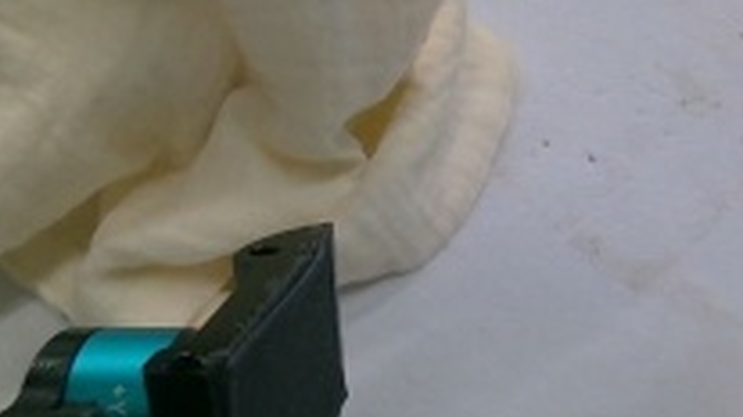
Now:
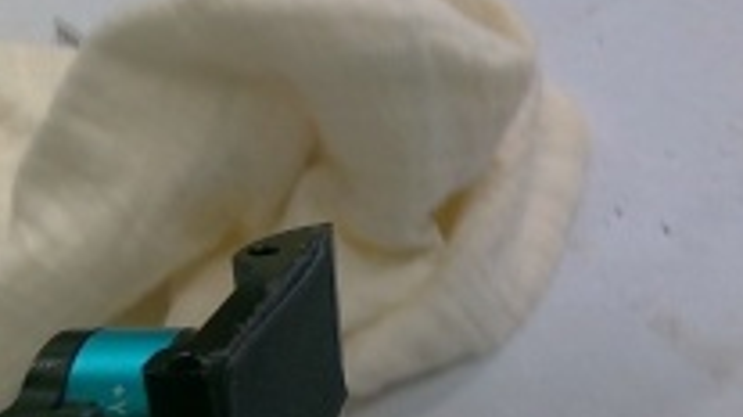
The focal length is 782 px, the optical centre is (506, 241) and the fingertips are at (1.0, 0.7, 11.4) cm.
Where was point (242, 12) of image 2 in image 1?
out of view
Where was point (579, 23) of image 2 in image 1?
out of view
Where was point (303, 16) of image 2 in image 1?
out of view
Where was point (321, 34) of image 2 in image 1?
out of view
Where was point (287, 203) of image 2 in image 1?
[213, 125]
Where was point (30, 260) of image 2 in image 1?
out of view
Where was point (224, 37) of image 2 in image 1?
out of view
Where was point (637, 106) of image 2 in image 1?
[567, 46]
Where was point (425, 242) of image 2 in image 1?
[346, 157]
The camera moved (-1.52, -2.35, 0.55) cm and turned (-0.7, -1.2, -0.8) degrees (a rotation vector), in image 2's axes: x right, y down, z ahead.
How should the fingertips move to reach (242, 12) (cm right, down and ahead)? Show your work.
In image 1: out of view, so can't triangulate
Estimated depth ≈ 14.4 cm
Right of the camera = (x - centre x) · depth / focal length = (242 - 506) · 14.4 / 782 = -4.9 cm
Down from the camera = (y - centre y) · depth / focal length = (12 - 241) · 14.4 / 782 = -4.2 cm
From the fingertips = (right, down, depth) - fingertips = (-4.9, -4.2, 14.4) - (1.0, 0.7, 11.4) = (-5.9, -4.9, 3.0) cm
Between the fingers? no
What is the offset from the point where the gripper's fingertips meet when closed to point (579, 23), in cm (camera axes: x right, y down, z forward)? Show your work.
In image 1: out of view, so can't triangulate
Estimated depth ≈ 28.0 cm
Right of the camera = (x - centre x) · depth / focal length = (579 - 506) · 28.0 / 782 = 2.6 cm
Down from the camera = (y - centre y) · depth / focal length = (23 - 241) · 28.0 / 782 = -7.8 cm
From the fingertips = (right, down, depth) - fingertips = (2.6, -7.8, 28.0) - (1.0, 0.7, 11.4) = (1.6, -8.5, 16.6) cm
Between the fingers? no
